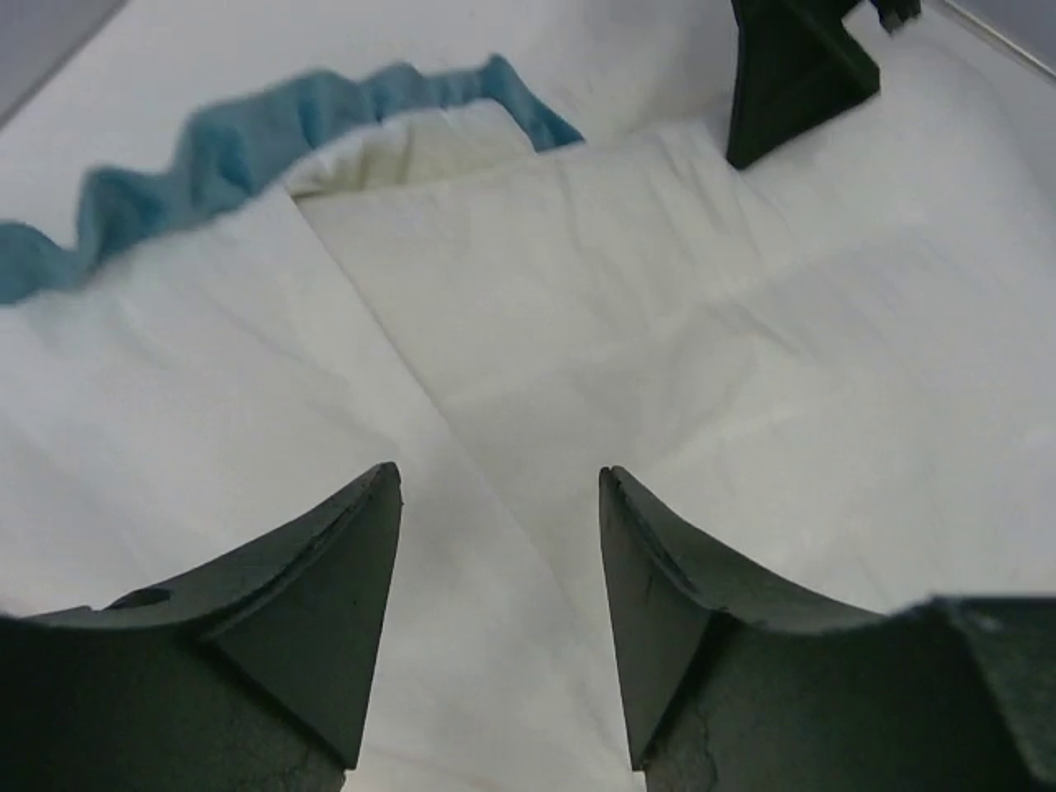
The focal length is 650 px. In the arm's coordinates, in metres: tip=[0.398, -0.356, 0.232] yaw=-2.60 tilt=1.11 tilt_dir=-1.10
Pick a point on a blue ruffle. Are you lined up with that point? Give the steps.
Blue ruffle: at (240, 144)
Where the gripper would land if it went straight down: (466, 519)
Error right in the picture ≈ -0.136 m
Error up in the picture ≈ 0.206 m
Picture right, in the arm's axes = (cos(yaw), sin(yaw)) = (cos(-2.60), sin(-2.60)) = (-0.857, -0.516)
Picture up, in the arm's axes = (-sin(yaw), cos(yaw)) = (0.516, -0.857)
Move = error right × picture right + error up × picture up = -0.136 × (-0.857, -0.516) + 0.206 × (0.516, -0.857) = (0.223, -0.106) m
New position = tip + move = (0.398, -0.356) + (0.223, -0.106) = (0.621, -0.462) m
Distance to move = √(0.223² + (-0.106)²) = 0.247 m
Lined up (within 0.02 m)? 0.247 ≥ 0.02, so no
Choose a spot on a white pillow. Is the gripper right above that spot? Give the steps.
White pillow: at (809, 342)
Where the gripper would land if it went straight down: (466, 519)
Error right in the picture ≈ 0.192 m
Error up in the picture ≈ 0.103 m
Picture right, in the arm's axes = (cos(yaw), sin(yaw)) = (cos(-2.60), sin(-2.60)) = (-0.857, -0.516)
Picture up, in the arm's axes = (-sin(yaw), cos(yaw)) = (0.516, -0.857)
Move = error right × picture right + error up × picture up = 0.192 × (-0.857, -0.516) + 0.103 × (0.516, -0.857) = (-0.111, -0.187) m
New position = tip + move = (0.398, -0.356) + (-0.111, -0.187) = (0.287, -0.543) m
Distance to move = √((-0.111)² + (-0.187)²) = 0.217 m
Lined up (within 0.02 m)? 0.217 ≥ 0.02, so no
